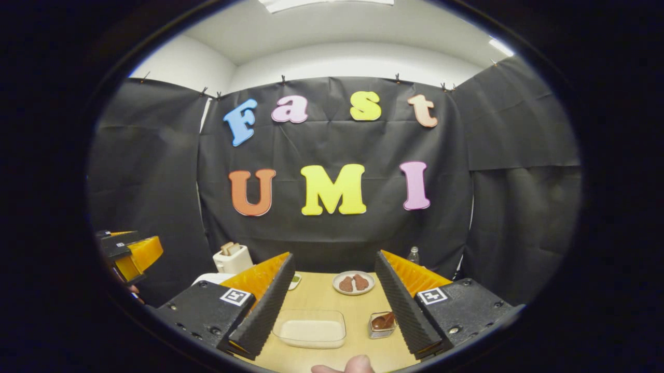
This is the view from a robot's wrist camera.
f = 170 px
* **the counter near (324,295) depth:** 591 millimeters
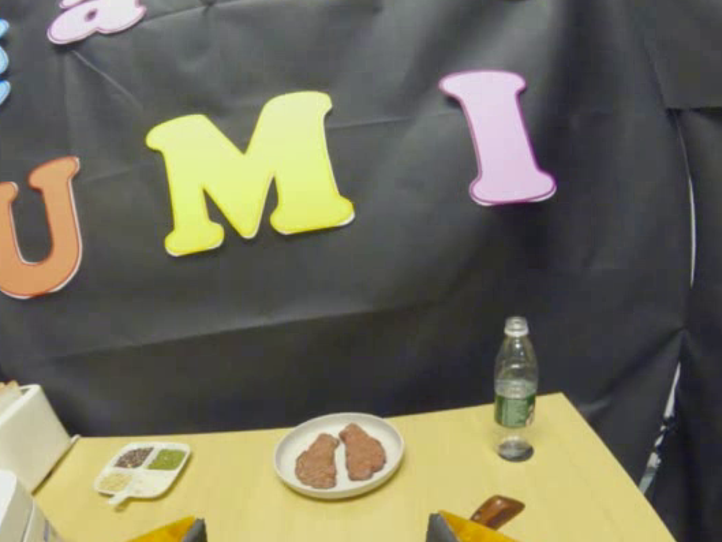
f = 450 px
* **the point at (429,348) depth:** 813 millimeters
